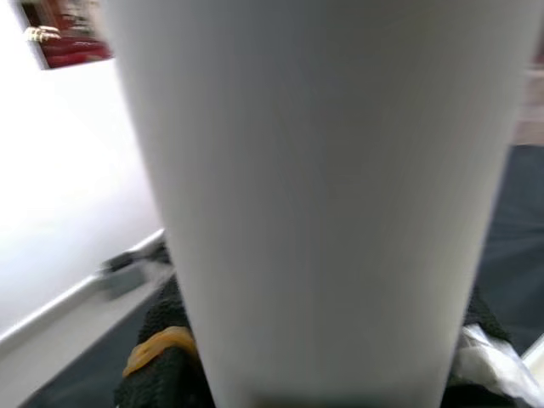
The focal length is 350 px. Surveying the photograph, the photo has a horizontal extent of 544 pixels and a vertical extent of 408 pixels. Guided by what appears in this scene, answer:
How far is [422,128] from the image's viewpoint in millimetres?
47

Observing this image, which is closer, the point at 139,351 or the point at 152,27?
the point at 152,27

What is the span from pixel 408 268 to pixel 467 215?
0.041 ft

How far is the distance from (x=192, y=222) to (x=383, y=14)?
40 millimetres

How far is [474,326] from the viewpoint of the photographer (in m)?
0.068

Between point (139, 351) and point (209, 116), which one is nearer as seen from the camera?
point (209, 116)

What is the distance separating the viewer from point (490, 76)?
0.153 ft

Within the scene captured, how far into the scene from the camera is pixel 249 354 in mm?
62

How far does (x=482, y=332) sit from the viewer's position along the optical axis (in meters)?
0.067

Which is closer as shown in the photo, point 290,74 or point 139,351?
point 290,74

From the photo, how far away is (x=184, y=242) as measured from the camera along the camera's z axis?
0.058 metres

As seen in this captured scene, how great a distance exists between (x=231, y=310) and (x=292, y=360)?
1.4 centimetres

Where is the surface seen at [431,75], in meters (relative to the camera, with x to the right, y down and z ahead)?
(0.021, -0.016, 0.045)

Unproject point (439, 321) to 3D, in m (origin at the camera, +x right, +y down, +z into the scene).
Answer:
(0.029, 0.022, 0.060)

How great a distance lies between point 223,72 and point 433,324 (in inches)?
2.12

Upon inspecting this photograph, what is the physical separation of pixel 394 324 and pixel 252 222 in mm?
30

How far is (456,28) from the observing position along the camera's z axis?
0.044 metres

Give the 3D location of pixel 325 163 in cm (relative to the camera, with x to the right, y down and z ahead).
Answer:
(0.7, -0.5, 4.8)

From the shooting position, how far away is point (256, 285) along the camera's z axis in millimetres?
55

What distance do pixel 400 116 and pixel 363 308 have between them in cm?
3.0

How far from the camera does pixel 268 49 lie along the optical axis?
0.044 metres
